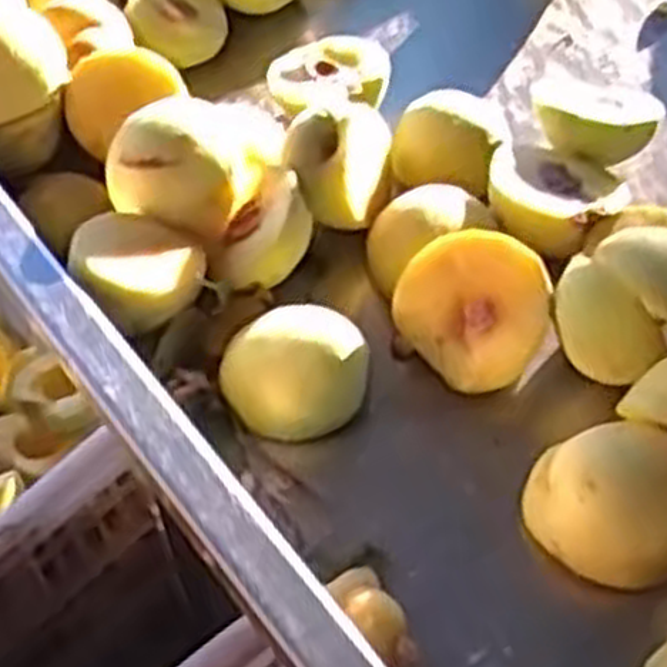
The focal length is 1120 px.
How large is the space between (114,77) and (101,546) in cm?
30.3

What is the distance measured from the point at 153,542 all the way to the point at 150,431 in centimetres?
34.6

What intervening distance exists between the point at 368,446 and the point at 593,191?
160 millimetres

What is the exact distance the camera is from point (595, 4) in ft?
2.17

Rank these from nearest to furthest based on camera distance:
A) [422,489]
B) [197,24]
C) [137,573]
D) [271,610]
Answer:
[271,610] < [422,489] < [197,24] < [137,573]

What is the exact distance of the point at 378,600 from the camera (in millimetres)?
409

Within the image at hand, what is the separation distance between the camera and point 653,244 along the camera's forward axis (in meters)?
0.43

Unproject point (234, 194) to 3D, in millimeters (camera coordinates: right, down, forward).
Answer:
(-46, -64, 520)

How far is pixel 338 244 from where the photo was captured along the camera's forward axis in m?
0.54

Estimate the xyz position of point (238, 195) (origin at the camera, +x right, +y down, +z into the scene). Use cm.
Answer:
(-4.4, -6.4, 52.1)

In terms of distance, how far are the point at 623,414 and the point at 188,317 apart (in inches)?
7.39

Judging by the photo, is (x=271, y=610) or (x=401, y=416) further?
(x=401, y=416)

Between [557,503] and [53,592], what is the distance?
1.227 ft

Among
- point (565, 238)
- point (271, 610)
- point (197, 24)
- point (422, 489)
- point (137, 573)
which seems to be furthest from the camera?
point (137, 573)

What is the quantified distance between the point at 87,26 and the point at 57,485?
0.25 m

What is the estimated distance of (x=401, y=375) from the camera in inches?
19.64

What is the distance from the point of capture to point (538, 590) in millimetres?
425

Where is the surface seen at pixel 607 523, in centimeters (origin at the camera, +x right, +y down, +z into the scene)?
(10.0, 7.0, 41.3)

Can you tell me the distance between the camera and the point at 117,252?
1.614ft

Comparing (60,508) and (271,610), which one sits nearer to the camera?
(271,610)

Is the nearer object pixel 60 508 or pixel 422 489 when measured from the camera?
pixel 422 489

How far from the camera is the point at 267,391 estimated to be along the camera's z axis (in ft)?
1.53

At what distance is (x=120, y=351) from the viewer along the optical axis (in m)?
0.44
